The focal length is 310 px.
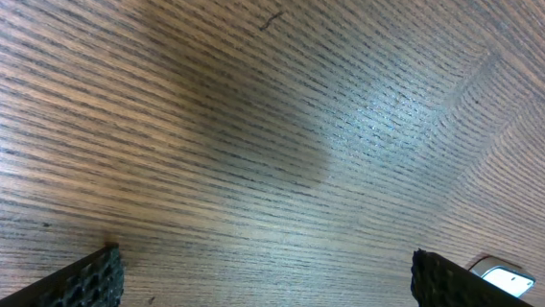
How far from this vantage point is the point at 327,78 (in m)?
0.089

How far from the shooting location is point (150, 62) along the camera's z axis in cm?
7.2

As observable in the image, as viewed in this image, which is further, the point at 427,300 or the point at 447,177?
the point at 447,177

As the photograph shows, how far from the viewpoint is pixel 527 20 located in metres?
0.102

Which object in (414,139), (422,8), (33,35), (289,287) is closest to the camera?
(33,35)

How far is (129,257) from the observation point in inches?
3.92

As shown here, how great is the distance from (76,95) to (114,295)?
0.059 meters

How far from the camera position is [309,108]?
92mm

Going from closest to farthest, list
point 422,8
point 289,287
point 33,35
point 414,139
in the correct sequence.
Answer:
1. point 33,35
2. point 422,8
3. point 414,139
4. point 289,287

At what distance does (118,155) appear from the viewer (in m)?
0.081

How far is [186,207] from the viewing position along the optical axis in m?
0.097

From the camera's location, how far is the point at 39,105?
0.227ft

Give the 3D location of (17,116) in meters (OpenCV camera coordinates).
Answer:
(-0.057, -0.008, 0.069)

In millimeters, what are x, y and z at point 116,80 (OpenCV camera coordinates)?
(-36, -17, 72)

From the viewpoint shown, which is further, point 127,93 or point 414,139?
point 414,139

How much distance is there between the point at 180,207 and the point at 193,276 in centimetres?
3.4

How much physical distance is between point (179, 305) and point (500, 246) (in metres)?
0.186

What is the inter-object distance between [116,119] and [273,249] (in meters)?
0.074

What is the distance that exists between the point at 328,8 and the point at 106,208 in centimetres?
8.1

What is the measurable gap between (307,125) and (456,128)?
0.063 metres

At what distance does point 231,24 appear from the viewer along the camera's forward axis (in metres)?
0.073

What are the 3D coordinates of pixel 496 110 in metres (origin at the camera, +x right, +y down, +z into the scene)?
(0.087, -0.017, 0.120)

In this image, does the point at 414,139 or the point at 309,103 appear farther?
the point at 414,139
